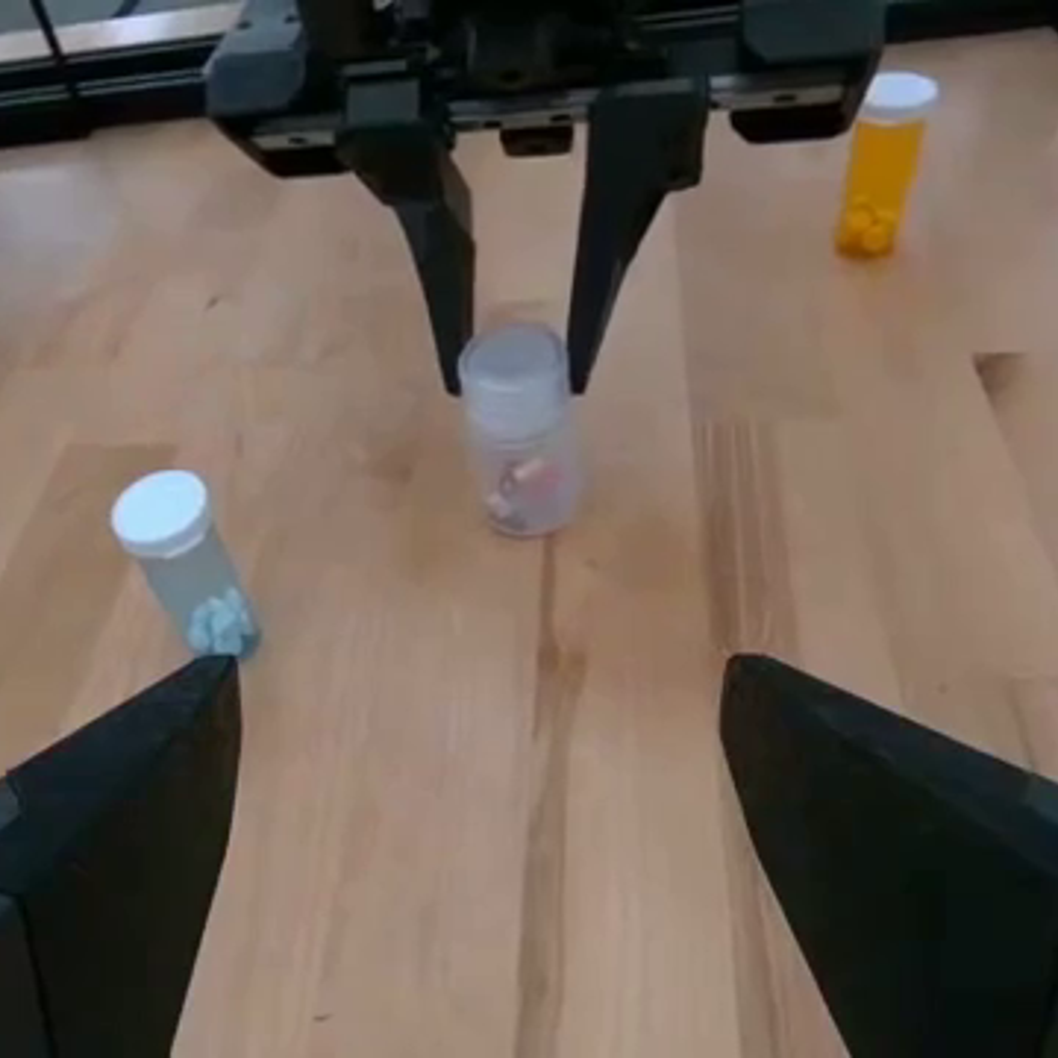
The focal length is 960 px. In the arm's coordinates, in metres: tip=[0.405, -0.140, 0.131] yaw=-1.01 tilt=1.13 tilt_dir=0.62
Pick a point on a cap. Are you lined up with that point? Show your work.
Cap: pixel (512, 374)
Going straight down, the gripper lands: below the picture
Offset right in the picture: about 0.015 m
Offset up in the picture: about 0.155 m
Picture right, in the arm's axes = (cos(yaw), sin(yaw)) = (cos(-1.01), sin(-1.01)) = (0.532, -0.847)
Picture up, in the arm's axes = (-sin(yaw), cos(yaw)) = (0.847, 0.532)
Move = offset right * picture right + offset up * picture up = 0.015 * (0.532, -0.847) + 0.155 * (0.847, 0.532) = (0.139, 0.070) m
Goal = tip + move = (0.405, -0.140) + (0.139, 0.070) = (0.544, -0.070) m
Distance to move = sqrt(0.139^2 + 0.070^2) = 0.156 m
Lined up (within 0.02 m)? 0.156 >= 0.02, so no
